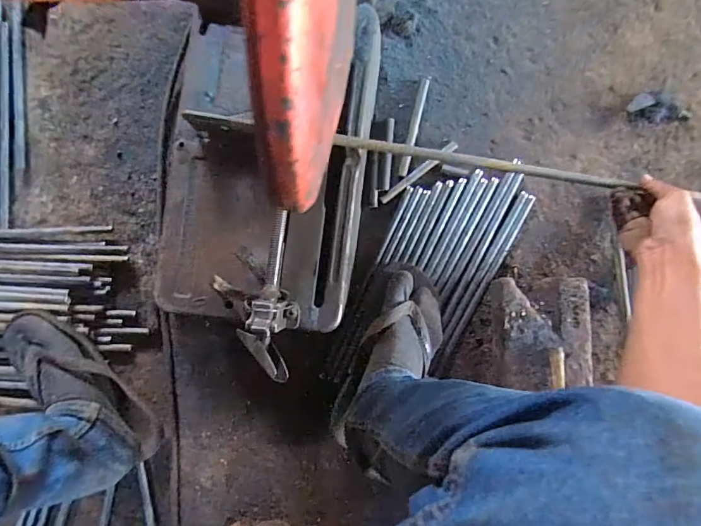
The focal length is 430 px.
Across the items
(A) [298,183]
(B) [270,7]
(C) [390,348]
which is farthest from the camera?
(C) [390,348]

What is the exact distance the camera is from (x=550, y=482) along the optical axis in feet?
0.471

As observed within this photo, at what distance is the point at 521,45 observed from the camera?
0.647m

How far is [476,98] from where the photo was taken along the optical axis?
646 mm

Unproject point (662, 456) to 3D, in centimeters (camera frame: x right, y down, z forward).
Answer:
(9.5, 5.9, 13.0)

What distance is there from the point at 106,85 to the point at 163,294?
34.4cm

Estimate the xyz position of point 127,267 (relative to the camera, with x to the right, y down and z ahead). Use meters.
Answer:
(-0.333, 0.007, 0.636)

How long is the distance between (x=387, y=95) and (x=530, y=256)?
12.74 inches

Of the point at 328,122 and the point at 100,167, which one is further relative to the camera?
the point at 100,167

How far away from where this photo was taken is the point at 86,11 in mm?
645

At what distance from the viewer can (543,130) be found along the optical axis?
646 millimetres

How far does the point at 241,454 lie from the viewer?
2.082 feet

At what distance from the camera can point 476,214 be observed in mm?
630

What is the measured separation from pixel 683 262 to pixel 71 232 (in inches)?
30.69

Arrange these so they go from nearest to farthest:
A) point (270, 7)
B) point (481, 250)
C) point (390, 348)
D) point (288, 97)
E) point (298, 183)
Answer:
point (270, 7)
point (288, 97)
point (298, 183)
point (390, 348)
point (481, 250)

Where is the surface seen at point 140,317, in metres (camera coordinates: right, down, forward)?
(-0.313, 0.081, 0.634)

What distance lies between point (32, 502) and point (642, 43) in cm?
100.7

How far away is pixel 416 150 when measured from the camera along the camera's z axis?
61.8 cm

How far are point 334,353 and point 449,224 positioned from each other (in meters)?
0.254

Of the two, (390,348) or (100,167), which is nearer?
(390,348)

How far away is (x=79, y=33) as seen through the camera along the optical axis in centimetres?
64.9

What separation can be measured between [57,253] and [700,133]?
0.976 meters
